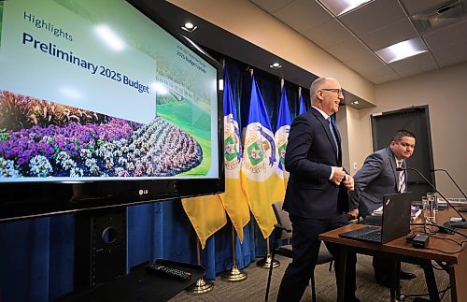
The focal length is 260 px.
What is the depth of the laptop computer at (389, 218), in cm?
114.6
